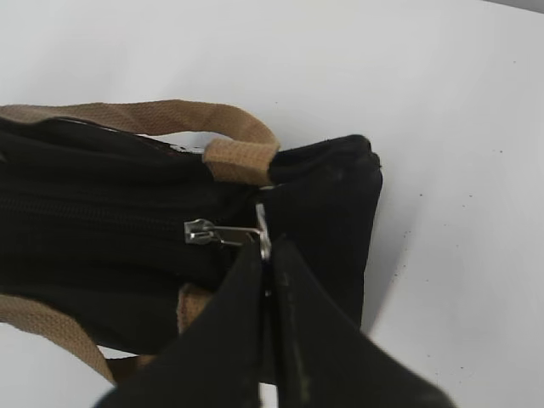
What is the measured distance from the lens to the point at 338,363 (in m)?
0.065

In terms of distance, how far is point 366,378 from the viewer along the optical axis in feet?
0.199

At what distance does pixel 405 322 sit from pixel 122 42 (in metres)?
0.356

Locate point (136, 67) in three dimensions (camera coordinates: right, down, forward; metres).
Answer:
(-0.131, -0.115, 0.398)

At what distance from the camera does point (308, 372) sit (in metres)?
0.062

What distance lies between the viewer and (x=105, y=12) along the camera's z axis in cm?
42.6

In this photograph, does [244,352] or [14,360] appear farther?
[14,360]

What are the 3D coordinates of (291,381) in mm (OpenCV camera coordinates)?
(3, 28, 61)

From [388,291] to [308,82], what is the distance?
175 mm

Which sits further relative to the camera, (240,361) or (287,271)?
(287,271)

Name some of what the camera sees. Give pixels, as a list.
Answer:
- slider (200, 230)

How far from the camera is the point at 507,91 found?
11.83 inches

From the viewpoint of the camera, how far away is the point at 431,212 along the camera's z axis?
295 millimetres

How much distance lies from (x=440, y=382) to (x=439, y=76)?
0.216 meters

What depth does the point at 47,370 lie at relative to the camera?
0.351m

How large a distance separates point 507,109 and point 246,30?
220mm

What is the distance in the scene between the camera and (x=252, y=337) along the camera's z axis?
0.240 ft
